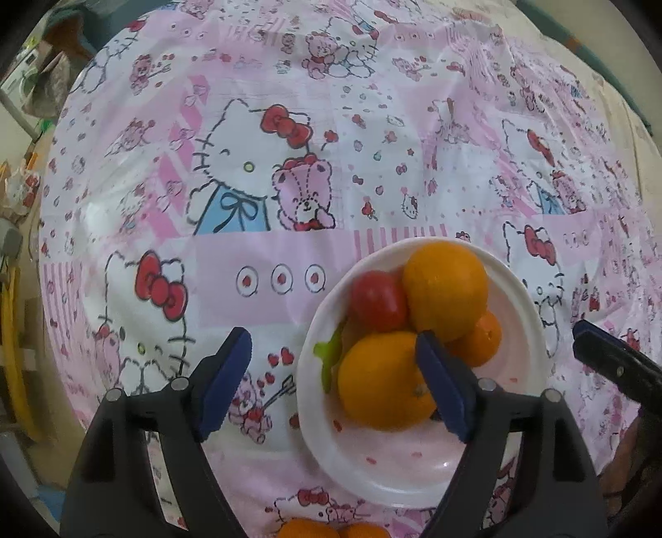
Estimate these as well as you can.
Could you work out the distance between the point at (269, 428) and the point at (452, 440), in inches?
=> Somewhere around 5.4 inches.
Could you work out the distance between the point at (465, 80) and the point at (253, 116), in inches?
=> Somewhere around 10.1 inches.
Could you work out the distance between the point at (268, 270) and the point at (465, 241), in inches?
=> Somewhere around 5.6 inches.
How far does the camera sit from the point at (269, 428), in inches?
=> About 5.3 inches.
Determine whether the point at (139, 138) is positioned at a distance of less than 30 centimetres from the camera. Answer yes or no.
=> yes
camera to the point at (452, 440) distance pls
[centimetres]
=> Close to 14.7 centimetres.
